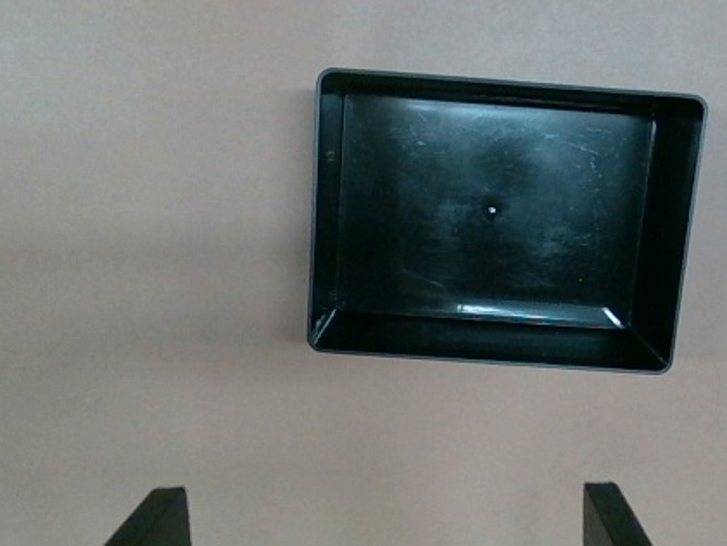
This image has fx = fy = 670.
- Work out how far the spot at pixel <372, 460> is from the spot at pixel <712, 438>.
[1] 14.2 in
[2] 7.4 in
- [1]
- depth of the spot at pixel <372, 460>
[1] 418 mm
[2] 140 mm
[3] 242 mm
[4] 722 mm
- [4]
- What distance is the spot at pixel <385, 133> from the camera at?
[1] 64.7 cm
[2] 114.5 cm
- [1]
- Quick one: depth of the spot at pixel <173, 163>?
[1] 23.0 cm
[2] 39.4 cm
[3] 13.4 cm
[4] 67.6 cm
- [4]
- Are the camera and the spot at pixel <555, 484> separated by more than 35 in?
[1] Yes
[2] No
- [2]
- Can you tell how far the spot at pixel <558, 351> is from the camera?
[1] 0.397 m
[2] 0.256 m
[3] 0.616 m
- [3]
